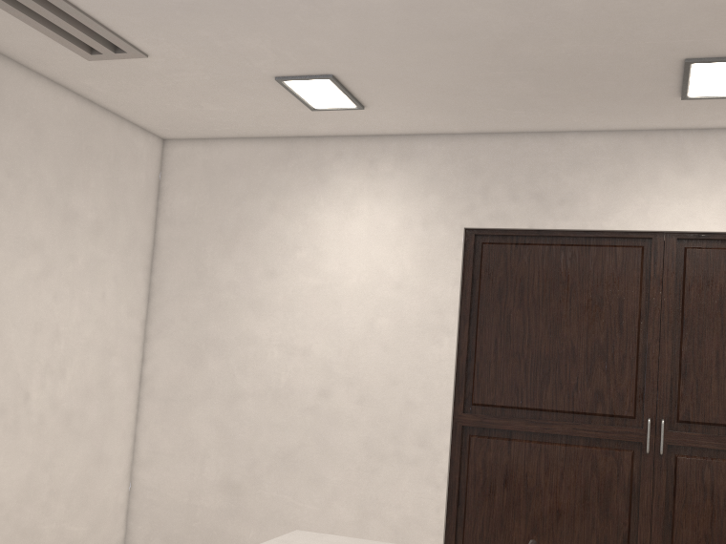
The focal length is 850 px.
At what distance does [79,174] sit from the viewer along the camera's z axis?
5.11m

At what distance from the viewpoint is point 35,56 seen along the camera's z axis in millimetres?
4496

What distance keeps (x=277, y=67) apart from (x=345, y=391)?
2.04 meters

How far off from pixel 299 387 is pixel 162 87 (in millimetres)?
1993

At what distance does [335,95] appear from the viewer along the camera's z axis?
4.71 m

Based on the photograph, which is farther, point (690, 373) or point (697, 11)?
point (690, 373)

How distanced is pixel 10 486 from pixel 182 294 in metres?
1.68

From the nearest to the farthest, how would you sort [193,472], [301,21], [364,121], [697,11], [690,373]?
1. [697,11]
2. [301,21]
3. [690,373]
4. [364,121]
5. [193,472]

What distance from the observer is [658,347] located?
15.6 feet

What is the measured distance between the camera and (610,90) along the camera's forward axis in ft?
14.2

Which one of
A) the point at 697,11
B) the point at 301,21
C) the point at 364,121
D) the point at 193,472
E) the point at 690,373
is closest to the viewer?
the point at 697,11

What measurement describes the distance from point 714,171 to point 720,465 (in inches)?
64.2

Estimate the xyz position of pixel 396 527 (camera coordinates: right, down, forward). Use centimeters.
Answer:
(20, 154, 505)

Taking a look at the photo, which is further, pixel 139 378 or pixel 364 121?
pixel 139 378

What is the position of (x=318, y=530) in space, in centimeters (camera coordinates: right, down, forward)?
(-28, 160, 520)

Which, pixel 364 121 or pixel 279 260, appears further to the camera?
pixel 279 260

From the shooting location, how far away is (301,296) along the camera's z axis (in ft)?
17.9

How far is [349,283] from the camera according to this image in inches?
211

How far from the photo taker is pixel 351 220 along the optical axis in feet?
17.8

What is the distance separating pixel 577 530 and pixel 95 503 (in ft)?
9.74

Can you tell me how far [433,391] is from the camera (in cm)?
510

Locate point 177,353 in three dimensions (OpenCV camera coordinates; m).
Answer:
(-1.25, 0.55, 5.69)

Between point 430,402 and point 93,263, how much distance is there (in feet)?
7.35
